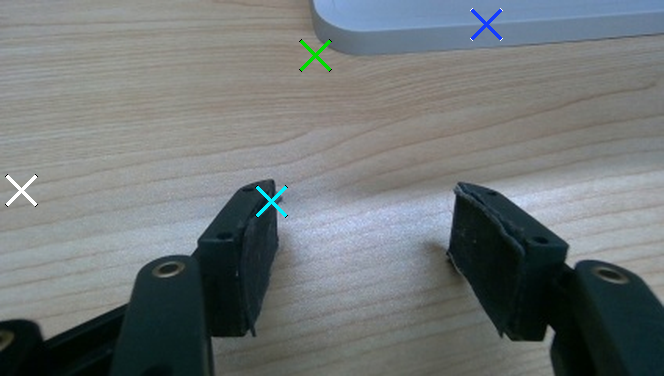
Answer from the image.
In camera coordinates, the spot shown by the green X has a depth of 155 mm.
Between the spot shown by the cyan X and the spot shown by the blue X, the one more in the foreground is the spot shown by the cyan X.
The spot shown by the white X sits 118 mm from the camera.
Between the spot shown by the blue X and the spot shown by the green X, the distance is 79 mm.
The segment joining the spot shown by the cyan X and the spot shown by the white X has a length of 96 mm.
